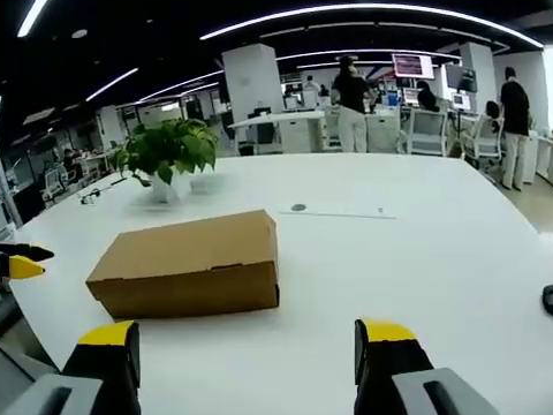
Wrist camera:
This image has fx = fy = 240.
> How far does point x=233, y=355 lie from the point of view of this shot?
Approximately 265 millimetres.
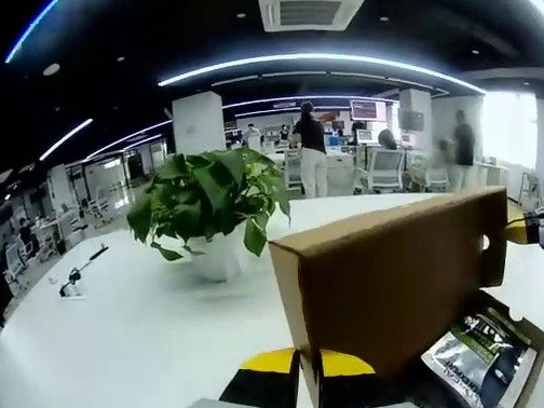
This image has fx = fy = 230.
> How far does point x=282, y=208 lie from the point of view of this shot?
Approximately 527 millimetres.
